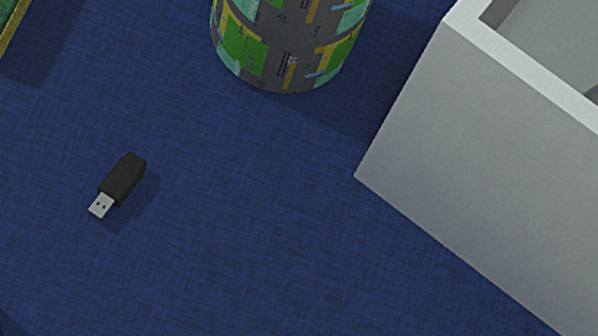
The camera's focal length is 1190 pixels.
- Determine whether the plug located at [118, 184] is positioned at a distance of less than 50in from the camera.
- Yes
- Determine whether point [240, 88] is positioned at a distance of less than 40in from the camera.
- Yes
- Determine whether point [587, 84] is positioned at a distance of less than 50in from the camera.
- Yes
